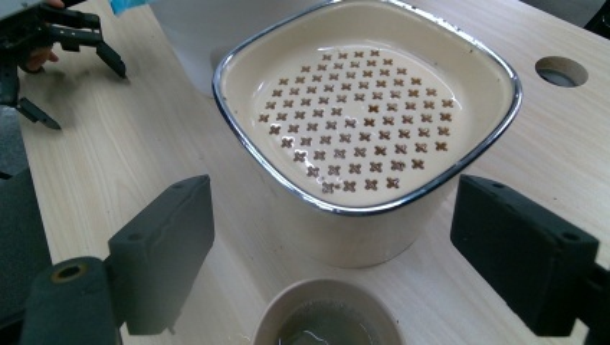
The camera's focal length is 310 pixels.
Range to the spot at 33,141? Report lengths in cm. About 34.2 cm.
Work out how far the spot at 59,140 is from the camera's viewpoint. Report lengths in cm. About 34.0 cm.
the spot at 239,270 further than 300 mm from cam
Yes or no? No.
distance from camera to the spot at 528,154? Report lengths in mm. About 284 mm.
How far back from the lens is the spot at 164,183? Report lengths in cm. About 29.7 cm.
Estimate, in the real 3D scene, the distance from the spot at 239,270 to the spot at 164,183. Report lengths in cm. About 11.7 cm.
